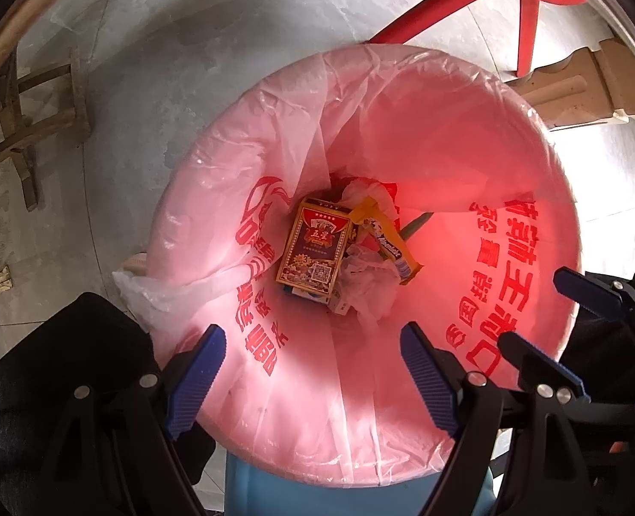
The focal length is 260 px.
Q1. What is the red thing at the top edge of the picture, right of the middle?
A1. Part of a red stool or chair

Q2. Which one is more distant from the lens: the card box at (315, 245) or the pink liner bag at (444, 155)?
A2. the card box

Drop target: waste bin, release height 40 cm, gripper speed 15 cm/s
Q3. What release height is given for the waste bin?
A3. The release height given is 40 cm.

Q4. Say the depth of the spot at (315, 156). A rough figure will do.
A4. 154 mm

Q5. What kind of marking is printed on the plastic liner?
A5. It has red Chinese characters printed on it.

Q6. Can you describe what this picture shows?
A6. Black gripper jaws with ribbed blue pads are held over a bin lined with a pink plastic bag, which has a small red and gold box and some wrappers inside.

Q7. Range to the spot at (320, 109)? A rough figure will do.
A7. 98 mm

